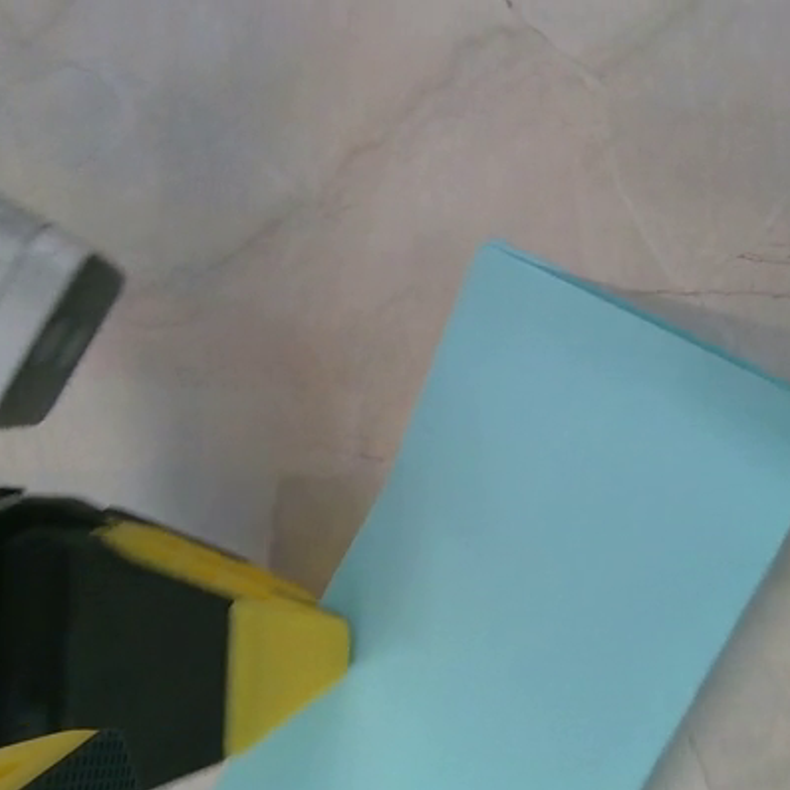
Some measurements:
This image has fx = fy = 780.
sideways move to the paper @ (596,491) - right: 1.9 cm
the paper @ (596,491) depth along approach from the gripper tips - 7.7 cm
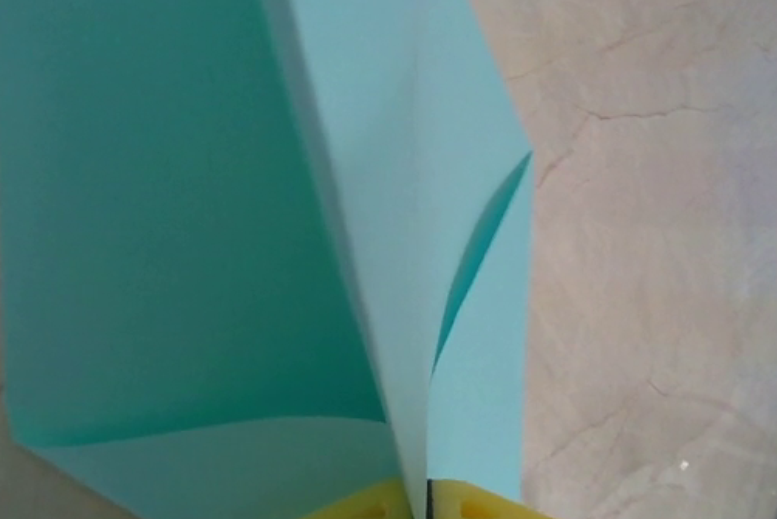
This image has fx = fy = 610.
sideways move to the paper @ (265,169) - left: 2.3 cm
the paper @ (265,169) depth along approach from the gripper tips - 1.7 cm
